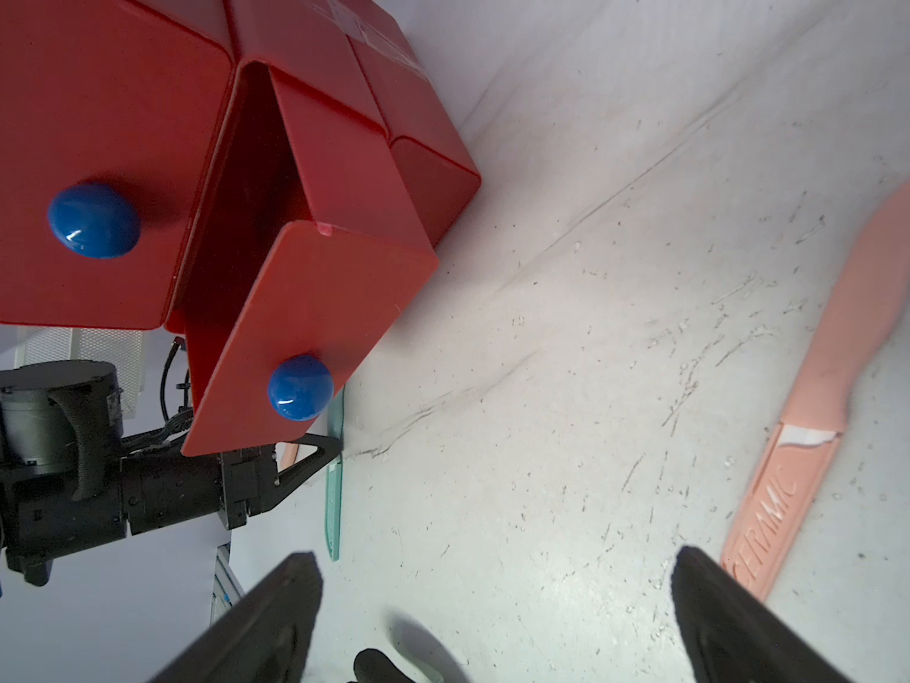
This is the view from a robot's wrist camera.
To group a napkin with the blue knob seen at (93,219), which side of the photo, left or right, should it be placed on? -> left
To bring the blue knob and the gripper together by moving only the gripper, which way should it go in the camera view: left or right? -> left
